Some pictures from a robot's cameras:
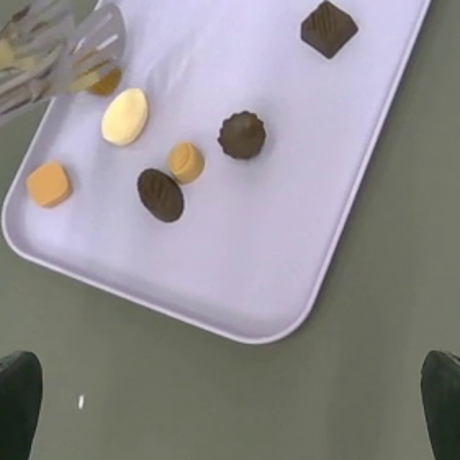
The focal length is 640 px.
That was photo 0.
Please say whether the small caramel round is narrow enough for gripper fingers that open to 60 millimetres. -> Yes
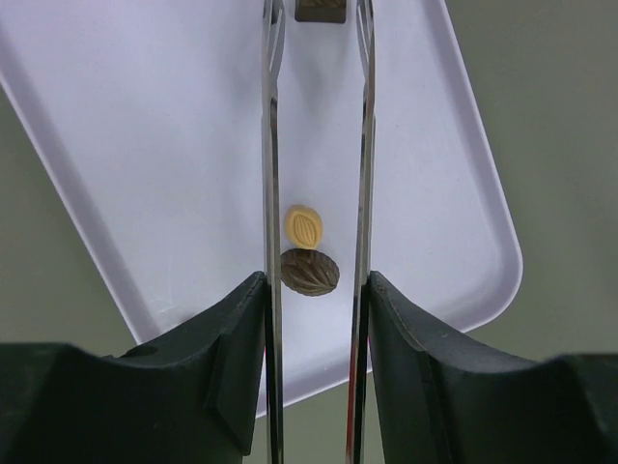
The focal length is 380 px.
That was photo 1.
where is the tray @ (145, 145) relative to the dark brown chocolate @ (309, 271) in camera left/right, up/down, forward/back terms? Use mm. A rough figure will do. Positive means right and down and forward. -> -88, -68, -3
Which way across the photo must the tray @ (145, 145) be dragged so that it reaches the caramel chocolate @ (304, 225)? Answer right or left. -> right
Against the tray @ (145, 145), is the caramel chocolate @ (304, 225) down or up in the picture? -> down
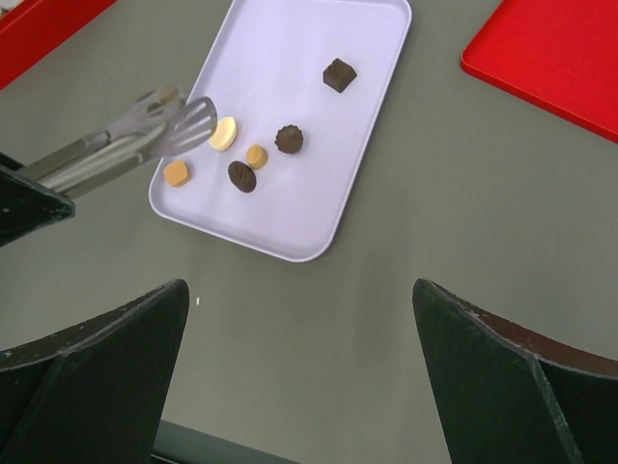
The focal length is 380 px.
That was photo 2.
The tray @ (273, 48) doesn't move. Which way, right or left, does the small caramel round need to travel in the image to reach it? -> right
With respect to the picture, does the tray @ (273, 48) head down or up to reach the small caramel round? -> down
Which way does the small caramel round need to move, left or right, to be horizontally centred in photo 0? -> right
